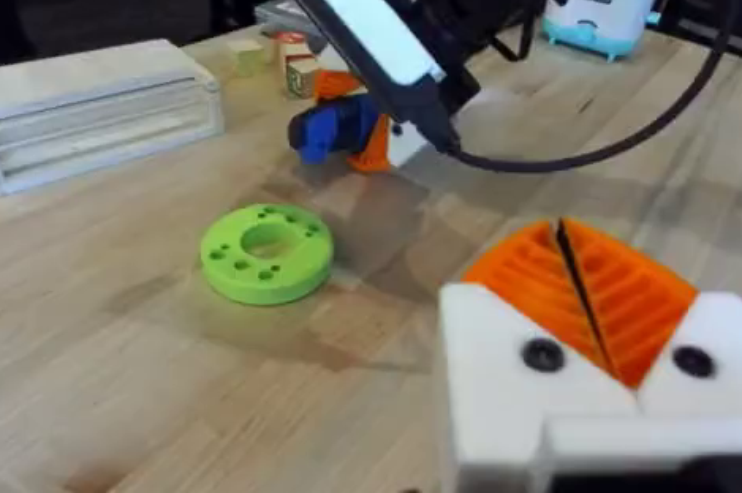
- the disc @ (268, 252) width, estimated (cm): 8.7
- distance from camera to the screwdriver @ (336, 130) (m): 0.470
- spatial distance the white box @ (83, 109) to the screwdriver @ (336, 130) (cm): 20.7
